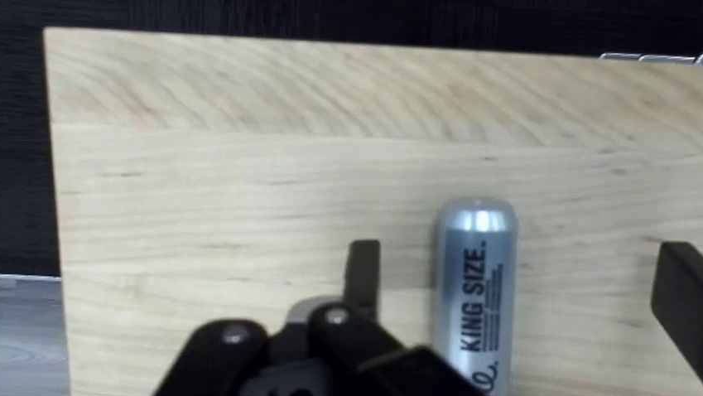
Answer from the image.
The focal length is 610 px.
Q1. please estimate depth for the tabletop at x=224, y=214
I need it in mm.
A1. 172 millimeters

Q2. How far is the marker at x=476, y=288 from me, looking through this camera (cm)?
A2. 15.1 centimeters

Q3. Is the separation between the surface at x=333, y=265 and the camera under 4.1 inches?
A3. No

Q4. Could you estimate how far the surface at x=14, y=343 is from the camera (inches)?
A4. 44.8 inches

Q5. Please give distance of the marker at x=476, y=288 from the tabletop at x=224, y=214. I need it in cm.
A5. 7.2 centimeters

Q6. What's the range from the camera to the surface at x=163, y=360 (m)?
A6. 0.183 meters

